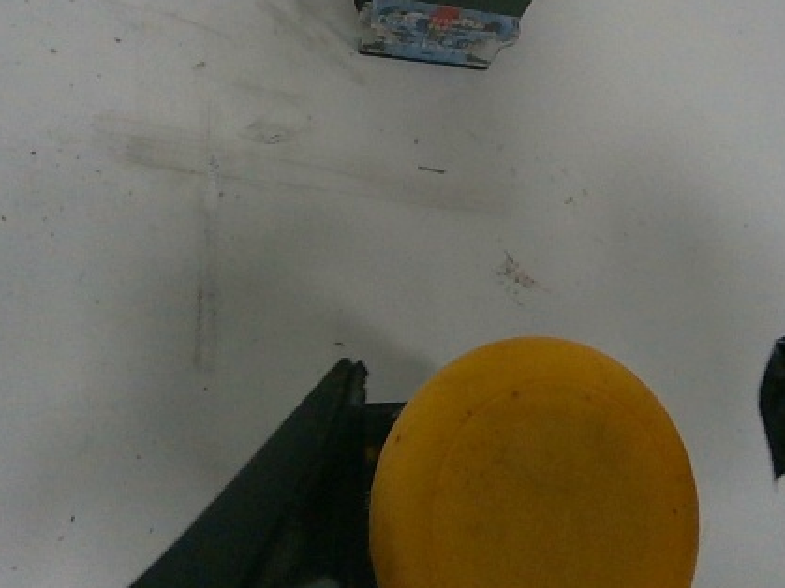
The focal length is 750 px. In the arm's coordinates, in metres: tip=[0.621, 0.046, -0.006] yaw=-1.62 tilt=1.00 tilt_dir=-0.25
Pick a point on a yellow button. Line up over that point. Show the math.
Yellow button: at (534, 489)
Where the gripper would land: (534, 365)
Error right in the picture ≈ -0.007 m
Error up in the picture ≈ -0.016 m
Picture right, in the arm's axes = (cos(yaw), sin(yaw)) = (cos(-1.62), sin(-1.62)) = (-0.049, -0.999)
Picture up, in the arm's axes = (-sin(yaw), cos(yaw)) = (0.999, -0.049)
Move = error right × picture right + error up × picture up = -0.007 × (-0.049, -0.999) + (-0.016) × (0.999, -0.049) = (-0.016, 0.008) m
New position = tip + move = (0.621, 0.046) + (-0.016, 0.008) = (0.605, 0.054) m
Length of the move = √((-0.016)² + 0.008²) = 0.018 m
Lined up to begin with (within 0.02 m)? 0.018 < 0.02, so yes
